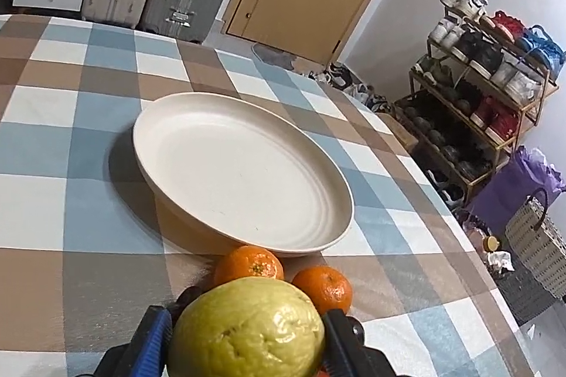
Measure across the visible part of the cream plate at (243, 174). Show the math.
Actual span: about 19.7 cm
Edge pixels: (138, 117), (348, 225)
Span in pixels = sqrt((348 - 138)^2 + (225 - 117)^2) = 236 px
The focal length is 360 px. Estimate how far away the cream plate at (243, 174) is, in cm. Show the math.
Depth = focal length * actual span / span in pixels = 360 * 19.7 / 236 = 30.1 cm
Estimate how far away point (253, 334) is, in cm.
9.5
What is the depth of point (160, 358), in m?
0.105
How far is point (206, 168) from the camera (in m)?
0.301
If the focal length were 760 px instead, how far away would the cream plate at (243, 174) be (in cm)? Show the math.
Depth = focal length * actual span / span in pixels = 760 * 19.7 / 236 = 63.4 cm
